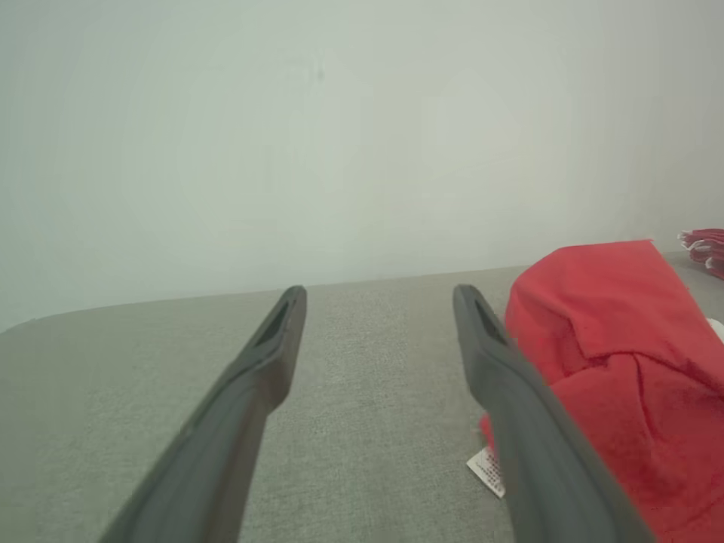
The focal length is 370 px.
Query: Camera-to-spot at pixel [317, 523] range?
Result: Approximately 190 mm
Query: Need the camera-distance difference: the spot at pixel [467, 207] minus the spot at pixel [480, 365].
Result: Approximately 535 mm
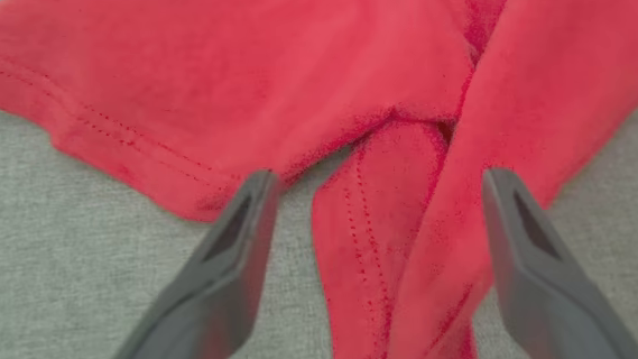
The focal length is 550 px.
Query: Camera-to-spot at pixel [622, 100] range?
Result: Approximately 178 mm
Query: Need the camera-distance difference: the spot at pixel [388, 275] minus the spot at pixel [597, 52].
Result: Approximately -31 mm
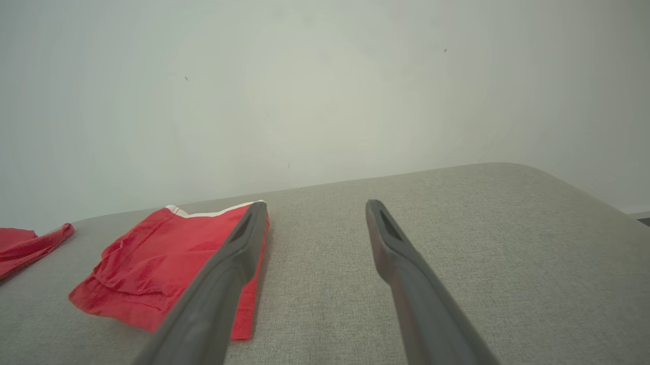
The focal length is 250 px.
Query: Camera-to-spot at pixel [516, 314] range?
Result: Approximately 195 mm
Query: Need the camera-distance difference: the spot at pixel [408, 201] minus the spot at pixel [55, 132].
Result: Approximately -274 mm
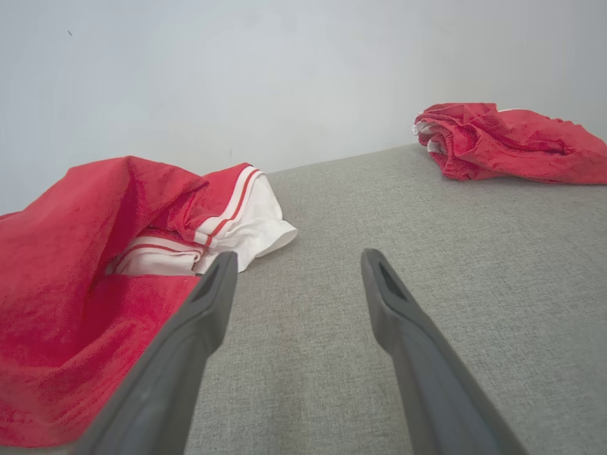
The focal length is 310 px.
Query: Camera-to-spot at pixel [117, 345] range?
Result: Approximately 176 mm
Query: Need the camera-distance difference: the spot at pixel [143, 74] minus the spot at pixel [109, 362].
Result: Approximately 369 mm
